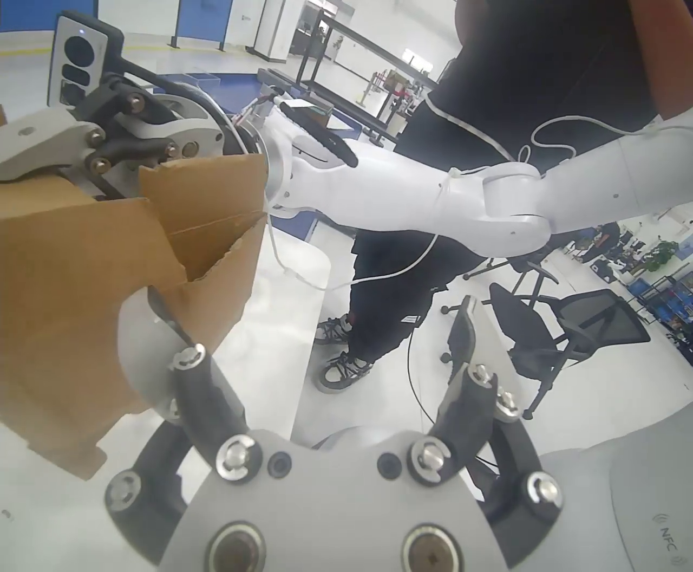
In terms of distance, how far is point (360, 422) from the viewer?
1090 mm

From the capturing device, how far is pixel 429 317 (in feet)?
5.967

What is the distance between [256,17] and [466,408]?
6.715 m

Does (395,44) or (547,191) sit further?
(395,44)

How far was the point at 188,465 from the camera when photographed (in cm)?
24.2

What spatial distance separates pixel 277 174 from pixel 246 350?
235mm

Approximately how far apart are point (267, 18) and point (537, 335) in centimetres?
656.1

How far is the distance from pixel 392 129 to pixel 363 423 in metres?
1.711

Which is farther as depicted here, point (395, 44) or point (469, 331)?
point (395, 44)

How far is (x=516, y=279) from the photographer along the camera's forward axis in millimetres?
2915

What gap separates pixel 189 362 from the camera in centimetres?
7.5

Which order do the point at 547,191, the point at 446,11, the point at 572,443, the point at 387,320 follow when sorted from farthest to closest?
the point at 446,11 > the point at 572,443 > the point at 387,320 > the point at 547,191

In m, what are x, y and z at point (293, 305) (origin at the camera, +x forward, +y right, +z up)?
(0.440, -0.074, -0.033)

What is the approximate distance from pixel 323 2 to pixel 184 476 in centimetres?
807.8

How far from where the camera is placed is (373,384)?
1241mm

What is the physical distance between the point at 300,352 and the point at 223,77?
78.2 cm

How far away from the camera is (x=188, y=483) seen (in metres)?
0.232

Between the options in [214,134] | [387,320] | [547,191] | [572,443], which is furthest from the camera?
[572,443]

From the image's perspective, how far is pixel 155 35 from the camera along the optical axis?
303.6 cm

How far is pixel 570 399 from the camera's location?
1.879 meters

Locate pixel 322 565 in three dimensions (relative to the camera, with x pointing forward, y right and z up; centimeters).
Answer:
(4.2, -0.2, -4.9)

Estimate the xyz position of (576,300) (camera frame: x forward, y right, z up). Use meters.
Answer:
(1.497, 1.452, -0.090)

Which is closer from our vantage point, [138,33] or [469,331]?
[469,331]
